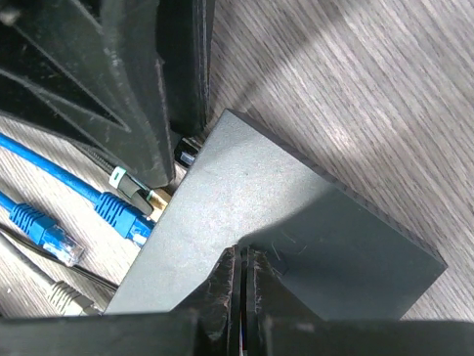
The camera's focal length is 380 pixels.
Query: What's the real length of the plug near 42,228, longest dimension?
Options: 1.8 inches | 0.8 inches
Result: 1.8 inches
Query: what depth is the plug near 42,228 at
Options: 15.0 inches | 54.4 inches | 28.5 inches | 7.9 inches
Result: 7.9 inches
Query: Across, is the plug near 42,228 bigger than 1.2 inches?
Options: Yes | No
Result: No
